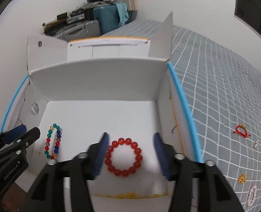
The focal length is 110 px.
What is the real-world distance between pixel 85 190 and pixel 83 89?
22.7 cm

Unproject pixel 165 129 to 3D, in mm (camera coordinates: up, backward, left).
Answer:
(-45, -195, -65)

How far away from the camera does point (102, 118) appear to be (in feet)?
0.78

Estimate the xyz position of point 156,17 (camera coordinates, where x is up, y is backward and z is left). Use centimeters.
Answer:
(89.0, -79.2, -25.0)

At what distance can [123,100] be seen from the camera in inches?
10.50

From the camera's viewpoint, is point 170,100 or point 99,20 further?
point 99,20

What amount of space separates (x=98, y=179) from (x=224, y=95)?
485mm

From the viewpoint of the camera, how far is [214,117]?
0.779ft

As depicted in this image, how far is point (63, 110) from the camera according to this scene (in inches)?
9.73

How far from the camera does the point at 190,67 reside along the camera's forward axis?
0.41 m

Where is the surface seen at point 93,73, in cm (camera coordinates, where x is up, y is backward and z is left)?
(6.5, -19.9, 7.4)

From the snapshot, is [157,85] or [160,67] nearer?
[160,67]

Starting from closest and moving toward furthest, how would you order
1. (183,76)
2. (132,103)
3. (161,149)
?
(161,149)
(132,103)
(183,76)

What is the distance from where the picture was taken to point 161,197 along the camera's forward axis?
13.5cm

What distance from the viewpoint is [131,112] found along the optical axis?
248 millimetres

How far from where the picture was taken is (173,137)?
151 mm

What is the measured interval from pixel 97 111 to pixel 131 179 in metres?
0.17

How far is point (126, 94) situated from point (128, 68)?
2.83 inches

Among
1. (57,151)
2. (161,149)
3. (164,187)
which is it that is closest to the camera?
(161,149)

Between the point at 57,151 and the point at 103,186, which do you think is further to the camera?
the point at 57,151

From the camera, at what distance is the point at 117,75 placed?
0.20 metres

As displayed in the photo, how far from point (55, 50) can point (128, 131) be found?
35.9 centimetres
